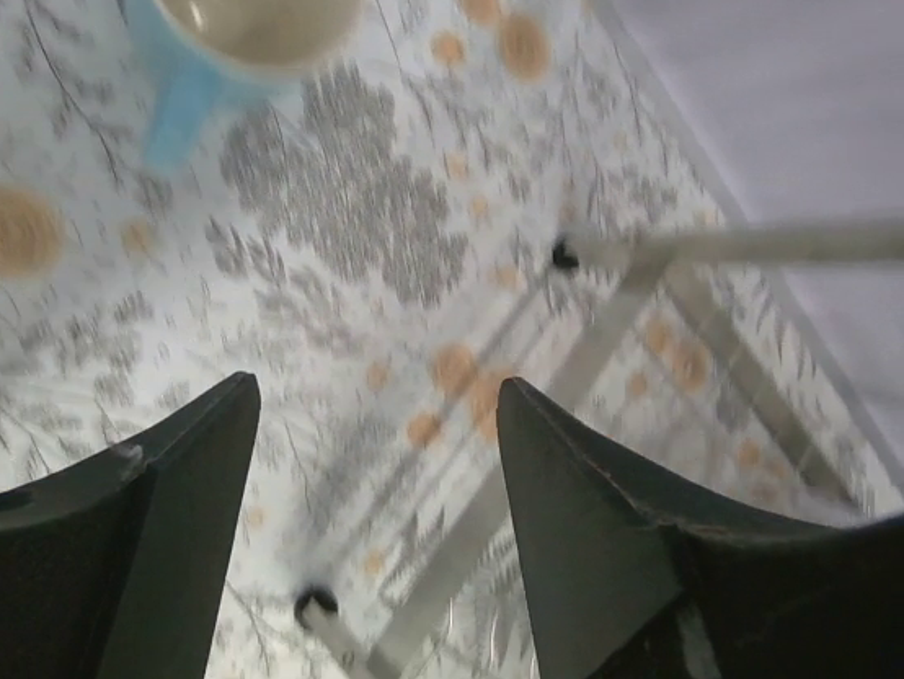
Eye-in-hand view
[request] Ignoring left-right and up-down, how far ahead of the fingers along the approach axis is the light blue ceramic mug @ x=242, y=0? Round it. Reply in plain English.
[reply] The forward distance from the fingertips along the tool axis to the light blue ceramic mug @ x=242, y=0 is 9 inches.
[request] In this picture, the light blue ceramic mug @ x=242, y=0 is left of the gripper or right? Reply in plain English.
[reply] In the photo, the light blue ceramic mug @ x=242, y=0 is found to the left of the gripper.
